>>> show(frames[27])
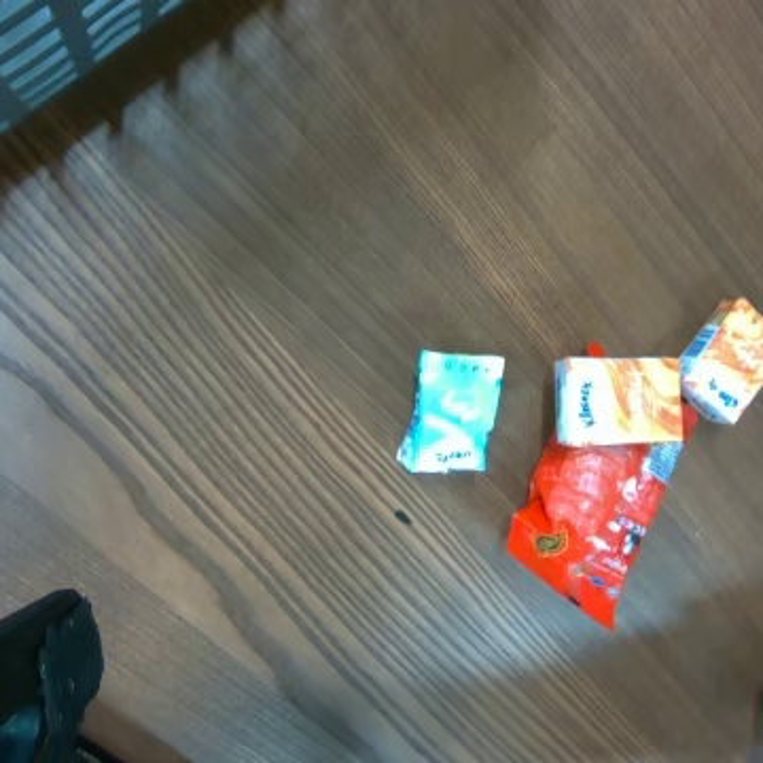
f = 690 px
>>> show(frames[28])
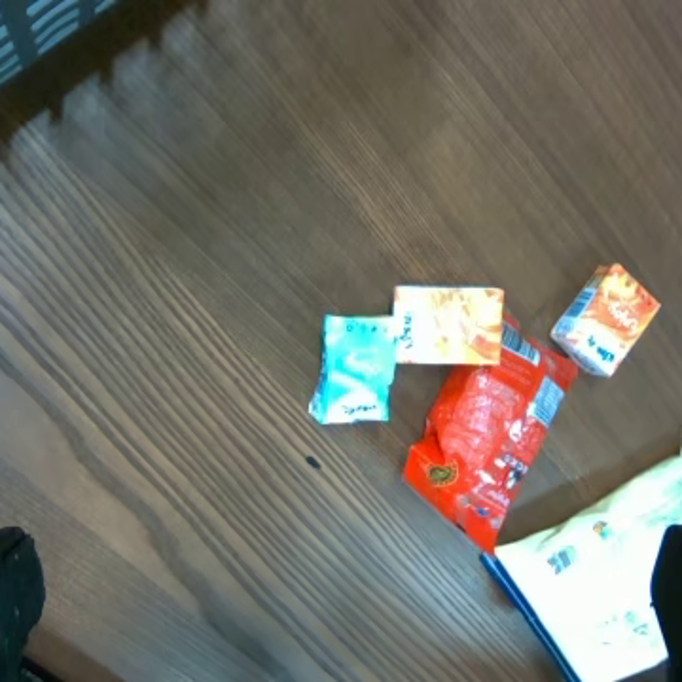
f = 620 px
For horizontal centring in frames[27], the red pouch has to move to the left.
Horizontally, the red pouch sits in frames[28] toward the right.
